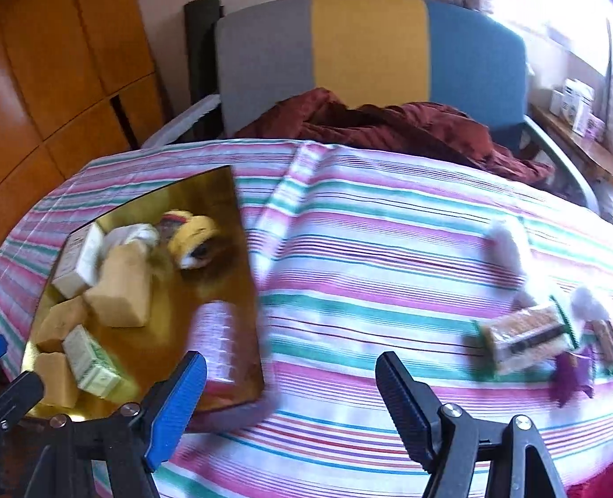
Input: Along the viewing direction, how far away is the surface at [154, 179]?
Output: 17.6 in
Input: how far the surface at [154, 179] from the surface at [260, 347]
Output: 17.1 in
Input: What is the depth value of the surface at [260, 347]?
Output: 6.1 in
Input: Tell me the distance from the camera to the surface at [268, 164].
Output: 16.1 in
